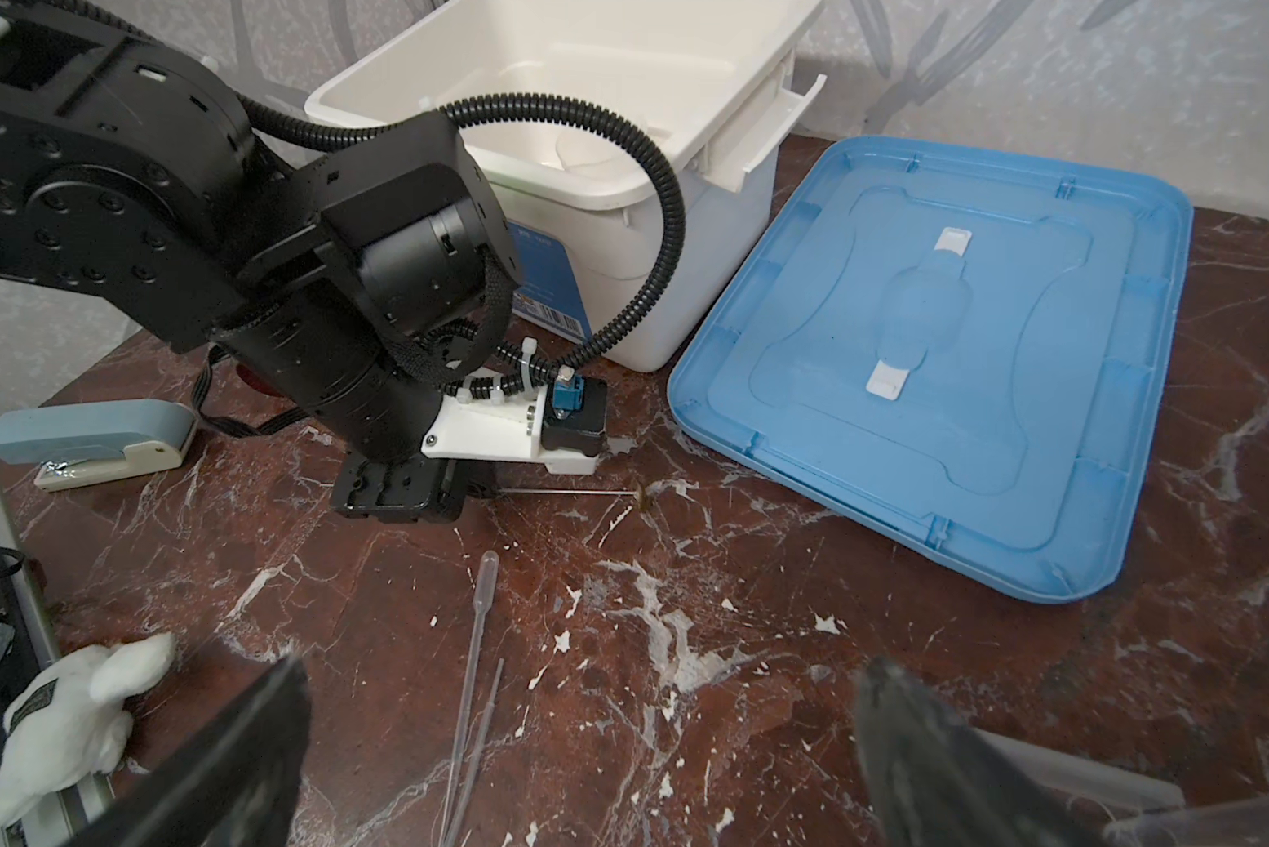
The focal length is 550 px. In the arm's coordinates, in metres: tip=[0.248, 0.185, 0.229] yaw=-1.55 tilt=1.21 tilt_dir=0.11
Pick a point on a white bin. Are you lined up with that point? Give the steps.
White bin: pixel (745, 8)
Spot straight below the gripper: (679, 814)
Error right in the picture ≈ 0.115 m
Error up in the picture ≈ 0.406 m
Picture right, in the arm's axes = (cos(yaw), sin(yaw)) = (cos(-1.55), sin(-1.55)) = (0.021, -1.000)
Picture up, in the arm's axes = (-sin(yaw), cos(yaw)) = (1.000, 0.021)
Move = error right * picture right + error up * picture up = 0.115 * (0.021, -1.000) + 0.406 * (1.000, 0.021) = (0.408, -0.106) m
New position = tip + move = (0.248, 0.185) + (0.408, -0.106) = (0.656, 0.079) m
Distance to move = sqrt(0.408^2 + (-0.106)^2) = 0.422 m
Lined up (within 0.02 m)? 0.422 >= 0.02, so no
